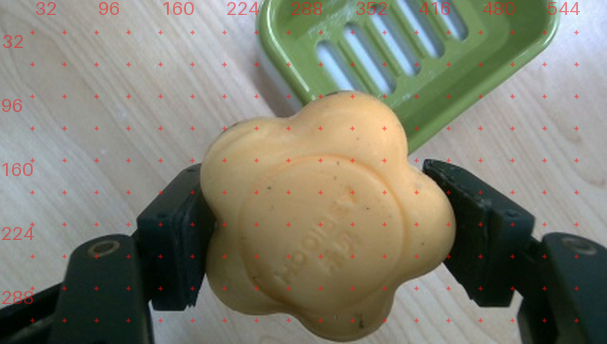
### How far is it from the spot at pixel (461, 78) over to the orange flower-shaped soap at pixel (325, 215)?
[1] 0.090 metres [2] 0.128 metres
2

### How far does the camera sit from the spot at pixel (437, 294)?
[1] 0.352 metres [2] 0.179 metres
2

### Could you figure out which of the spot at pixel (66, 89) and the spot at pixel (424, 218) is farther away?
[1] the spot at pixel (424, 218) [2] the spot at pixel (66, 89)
2

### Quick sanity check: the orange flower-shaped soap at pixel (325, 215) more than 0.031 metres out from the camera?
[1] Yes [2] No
1

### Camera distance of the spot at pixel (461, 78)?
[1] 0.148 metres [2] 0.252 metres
1

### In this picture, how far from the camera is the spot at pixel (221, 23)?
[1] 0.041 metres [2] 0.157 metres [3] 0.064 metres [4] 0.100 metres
2

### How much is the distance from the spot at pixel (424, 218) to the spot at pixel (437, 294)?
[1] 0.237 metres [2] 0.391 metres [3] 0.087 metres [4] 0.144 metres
4

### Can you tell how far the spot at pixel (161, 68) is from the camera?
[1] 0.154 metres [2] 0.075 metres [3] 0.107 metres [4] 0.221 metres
1

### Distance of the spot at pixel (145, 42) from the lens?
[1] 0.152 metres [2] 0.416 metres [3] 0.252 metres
1

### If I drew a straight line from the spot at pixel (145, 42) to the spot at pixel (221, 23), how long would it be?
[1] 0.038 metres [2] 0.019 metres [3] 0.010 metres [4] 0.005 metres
1

